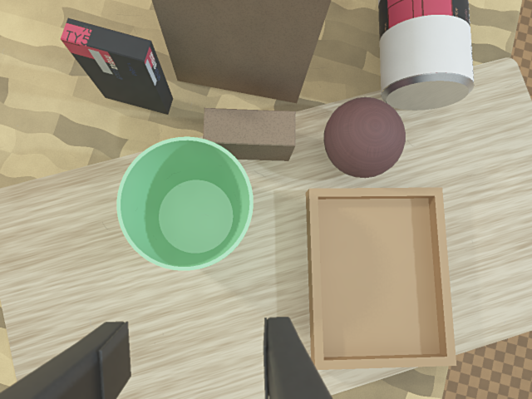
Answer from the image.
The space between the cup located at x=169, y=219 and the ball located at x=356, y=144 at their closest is 77 mm.
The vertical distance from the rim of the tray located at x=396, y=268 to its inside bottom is 14 mm.
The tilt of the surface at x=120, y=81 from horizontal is 90 deg.
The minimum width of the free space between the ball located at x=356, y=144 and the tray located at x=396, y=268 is 9 mm.
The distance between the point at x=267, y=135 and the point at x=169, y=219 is 112 mm.
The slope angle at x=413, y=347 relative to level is 0 deg.
